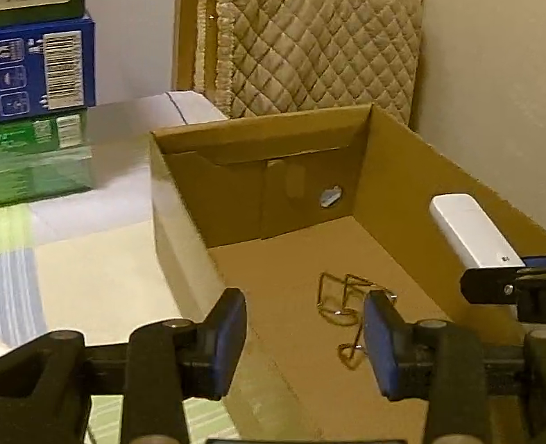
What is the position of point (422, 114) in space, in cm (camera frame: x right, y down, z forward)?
(30.5, -21.8, 101.1)

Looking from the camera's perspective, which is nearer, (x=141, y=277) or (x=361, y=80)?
(x=141, y=277)

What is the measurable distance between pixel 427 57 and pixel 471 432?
1.001 meters

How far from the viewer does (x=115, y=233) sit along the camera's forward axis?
0.491 m

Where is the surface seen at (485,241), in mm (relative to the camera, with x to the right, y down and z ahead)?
(118, 12, 273)

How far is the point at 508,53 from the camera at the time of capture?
799 millimetres

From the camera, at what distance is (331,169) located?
49.0 cm

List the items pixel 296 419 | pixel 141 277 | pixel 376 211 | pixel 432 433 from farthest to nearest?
1. pixel 376 211
2. pixel 141 277
3. pixel 296 419
4. pixel 432 433

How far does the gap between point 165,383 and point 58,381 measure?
1.8cm

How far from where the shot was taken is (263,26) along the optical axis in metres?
0.716

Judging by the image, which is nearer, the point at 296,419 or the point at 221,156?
the point at 296,419

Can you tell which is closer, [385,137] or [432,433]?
[432,433]

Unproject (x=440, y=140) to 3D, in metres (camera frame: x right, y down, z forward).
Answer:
(0.334, -0.160, 0.988)

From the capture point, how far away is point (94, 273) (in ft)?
1.456

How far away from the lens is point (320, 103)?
0.832 meters

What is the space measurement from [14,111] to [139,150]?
0.625 feet

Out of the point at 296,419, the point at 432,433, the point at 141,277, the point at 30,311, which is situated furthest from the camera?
the point at 141,277

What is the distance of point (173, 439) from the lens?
6.7 centimetres

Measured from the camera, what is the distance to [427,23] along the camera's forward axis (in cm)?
93.1

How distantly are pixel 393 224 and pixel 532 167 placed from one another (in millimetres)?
488

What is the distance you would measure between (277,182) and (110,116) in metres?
0.333

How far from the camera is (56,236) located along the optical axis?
47.5 cm

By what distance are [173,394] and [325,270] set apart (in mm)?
400
